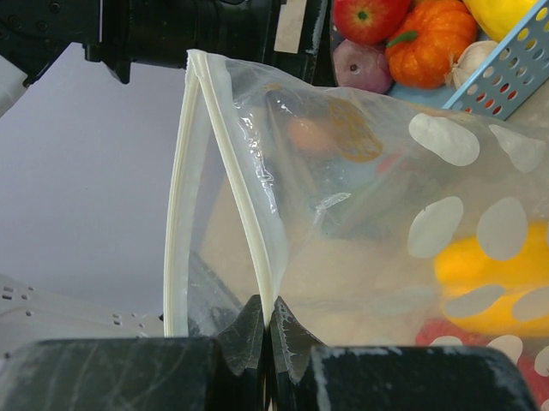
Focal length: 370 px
depth of point column 346, row 377: 1.3 inches
point column 147, row 334 depth from viewpoint: 16.1 inches
point column 142, row 167 depth: 25.9 inches
depth to point column 454, row 37: 12.8 inches
spatial distance point column 147, row 276 to point column 450, row 26: 25.3 inches
point column 147, row 276 z-depth: 28.6 inches
